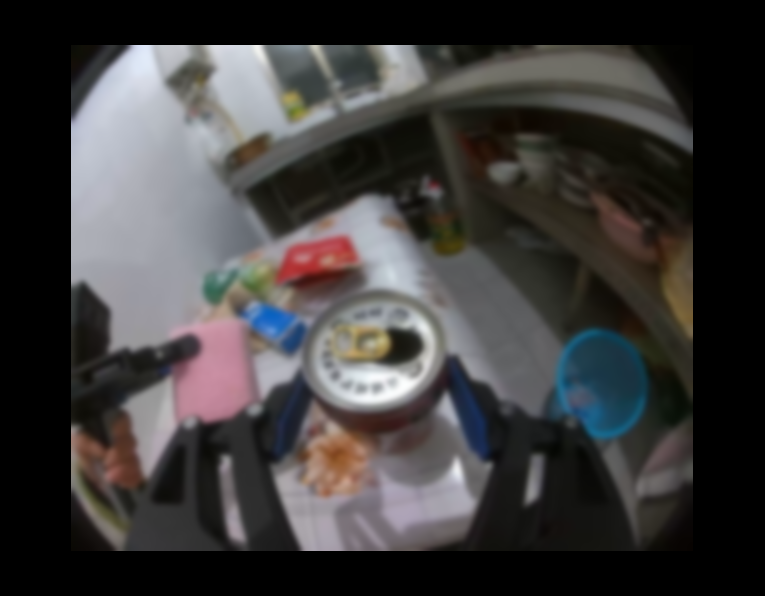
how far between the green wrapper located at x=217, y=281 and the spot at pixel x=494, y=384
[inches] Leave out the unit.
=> 19.1
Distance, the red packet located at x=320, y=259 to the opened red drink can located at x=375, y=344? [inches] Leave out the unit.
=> 14.0
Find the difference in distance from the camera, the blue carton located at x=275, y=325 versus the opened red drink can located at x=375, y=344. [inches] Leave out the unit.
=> 8.3
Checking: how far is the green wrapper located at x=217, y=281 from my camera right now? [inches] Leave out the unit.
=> 15.5
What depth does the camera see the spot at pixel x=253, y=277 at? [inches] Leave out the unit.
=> 15.6
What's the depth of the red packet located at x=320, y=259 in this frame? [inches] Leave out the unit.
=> 16.5
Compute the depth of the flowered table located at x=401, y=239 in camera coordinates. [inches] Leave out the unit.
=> 17.1
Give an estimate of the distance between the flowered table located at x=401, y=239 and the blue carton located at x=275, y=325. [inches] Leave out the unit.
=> 10.6
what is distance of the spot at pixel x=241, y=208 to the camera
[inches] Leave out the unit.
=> 39.7
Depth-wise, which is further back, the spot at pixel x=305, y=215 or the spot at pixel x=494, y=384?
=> spot at pixel x=305, y=215
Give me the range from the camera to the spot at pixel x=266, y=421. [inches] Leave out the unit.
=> 2.7
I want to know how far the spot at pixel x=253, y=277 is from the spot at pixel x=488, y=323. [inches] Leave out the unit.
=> 28.9
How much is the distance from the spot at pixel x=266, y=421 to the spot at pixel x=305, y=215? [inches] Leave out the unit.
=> 66.5
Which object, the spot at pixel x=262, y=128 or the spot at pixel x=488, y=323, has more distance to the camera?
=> spot at pixel x=262, y=128
